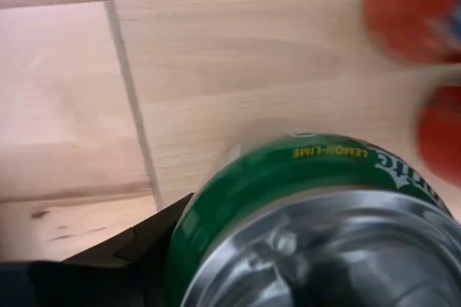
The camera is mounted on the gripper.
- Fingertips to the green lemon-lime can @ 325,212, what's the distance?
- 5.5 cm.
